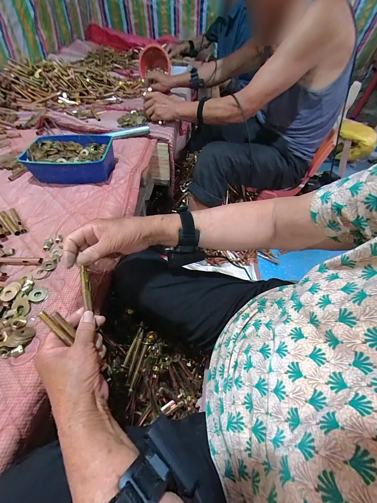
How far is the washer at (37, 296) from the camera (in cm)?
33.8
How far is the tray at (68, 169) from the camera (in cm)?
53.9
